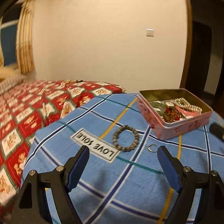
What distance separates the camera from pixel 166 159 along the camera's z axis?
0.268 feet

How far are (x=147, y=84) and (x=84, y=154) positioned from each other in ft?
4.42

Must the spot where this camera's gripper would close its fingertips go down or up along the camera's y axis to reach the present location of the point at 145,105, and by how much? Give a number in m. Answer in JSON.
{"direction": "up", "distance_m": 0.060}

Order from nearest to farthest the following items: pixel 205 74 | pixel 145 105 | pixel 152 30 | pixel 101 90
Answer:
pixel 145 105 → pixel 101 90 → pixel 152 30 → pixel 205 74

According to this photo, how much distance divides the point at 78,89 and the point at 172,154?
441 mm

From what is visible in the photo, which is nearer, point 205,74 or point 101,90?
point 101,90

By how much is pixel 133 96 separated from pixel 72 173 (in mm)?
322

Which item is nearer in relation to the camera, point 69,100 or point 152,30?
point 69,100

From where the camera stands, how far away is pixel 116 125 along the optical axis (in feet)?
0.79

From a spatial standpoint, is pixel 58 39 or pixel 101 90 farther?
pixel 58 39

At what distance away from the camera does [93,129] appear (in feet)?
0.75

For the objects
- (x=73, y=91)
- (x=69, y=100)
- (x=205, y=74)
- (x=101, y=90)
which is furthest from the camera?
(x=205, y=74)

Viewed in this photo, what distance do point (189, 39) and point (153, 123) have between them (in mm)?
1270

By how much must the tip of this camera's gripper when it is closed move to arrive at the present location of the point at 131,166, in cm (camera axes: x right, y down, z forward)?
(1.7, 4.6, 2.9)

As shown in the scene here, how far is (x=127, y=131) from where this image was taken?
0.23 m

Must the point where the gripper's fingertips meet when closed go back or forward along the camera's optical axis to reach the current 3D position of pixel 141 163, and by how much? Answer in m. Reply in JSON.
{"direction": "forward", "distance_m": 0.030}

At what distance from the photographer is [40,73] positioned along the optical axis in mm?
1740

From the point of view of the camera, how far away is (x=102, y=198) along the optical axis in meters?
0.11

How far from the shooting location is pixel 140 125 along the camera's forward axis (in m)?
0.24

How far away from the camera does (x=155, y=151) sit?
17.6cm

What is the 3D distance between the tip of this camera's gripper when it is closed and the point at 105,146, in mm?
76

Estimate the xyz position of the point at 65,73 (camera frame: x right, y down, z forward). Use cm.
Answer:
(-88.1, -73.1, 177.3)

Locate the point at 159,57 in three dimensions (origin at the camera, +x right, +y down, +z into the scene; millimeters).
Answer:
(542, -658, 1049)

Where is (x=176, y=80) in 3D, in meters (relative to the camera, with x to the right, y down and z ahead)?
(0.776, -0.405, 1.090)

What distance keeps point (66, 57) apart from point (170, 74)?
1.67 m

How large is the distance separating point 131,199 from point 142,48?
1.36 meters

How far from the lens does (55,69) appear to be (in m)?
1.83
